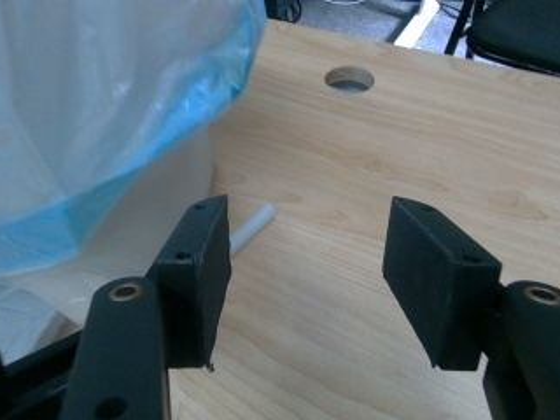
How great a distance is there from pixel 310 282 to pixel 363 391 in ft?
0.231

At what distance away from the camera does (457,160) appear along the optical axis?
310 millimetres

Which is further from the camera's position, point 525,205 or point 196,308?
point 525,205

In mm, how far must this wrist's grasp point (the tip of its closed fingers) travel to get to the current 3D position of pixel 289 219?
167

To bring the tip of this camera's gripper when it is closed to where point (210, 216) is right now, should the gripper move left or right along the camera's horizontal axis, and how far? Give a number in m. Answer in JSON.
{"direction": "left", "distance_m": 0.023}

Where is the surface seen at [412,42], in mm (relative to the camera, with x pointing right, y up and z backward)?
(529, 671, -1531)

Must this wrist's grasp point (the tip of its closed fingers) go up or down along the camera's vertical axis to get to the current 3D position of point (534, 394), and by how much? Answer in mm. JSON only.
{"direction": "down", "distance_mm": 19}

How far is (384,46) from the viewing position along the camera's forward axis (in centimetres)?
42.4

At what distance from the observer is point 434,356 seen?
0.081m

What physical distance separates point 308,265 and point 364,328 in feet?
0.176

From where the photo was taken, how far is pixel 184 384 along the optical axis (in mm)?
210

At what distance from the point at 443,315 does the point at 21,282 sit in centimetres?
18.0

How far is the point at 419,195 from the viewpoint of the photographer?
288mm

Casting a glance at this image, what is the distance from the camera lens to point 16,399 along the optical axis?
0.061 meters

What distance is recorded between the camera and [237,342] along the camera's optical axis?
0.224 meters

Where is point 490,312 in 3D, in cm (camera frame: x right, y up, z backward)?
(4.1, -2.0, -7.5)

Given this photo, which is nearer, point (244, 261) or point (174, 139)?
point (174, 139)

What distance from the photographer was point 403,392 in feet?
0.669

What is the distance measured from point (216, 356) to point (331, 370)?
0.067m

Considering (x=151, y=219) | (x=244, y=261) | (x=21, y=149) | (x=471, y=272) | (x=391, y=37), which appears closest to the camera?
(x=471, y=272)

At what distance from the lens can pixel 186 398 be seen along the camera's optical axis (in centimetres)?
20.6

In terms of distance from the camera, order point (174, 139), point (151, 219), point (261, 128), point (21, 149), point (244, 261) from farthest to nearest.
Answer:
point (261, 128), point (244, 261), point (151, 219), point (174, 139), point (21, 149)

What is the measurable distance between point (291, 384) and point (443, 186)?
18.5 centimetres

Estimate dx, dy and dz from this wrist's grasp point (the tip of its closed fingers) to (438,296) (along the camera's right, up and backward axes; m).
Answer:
(0.027, -0.010, 0.033)

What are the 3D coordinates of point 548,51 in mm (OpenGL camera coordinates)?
(496, 293, -710)

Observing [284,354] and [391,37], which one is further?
[391,37]

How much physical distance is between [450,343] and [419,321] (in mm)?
10
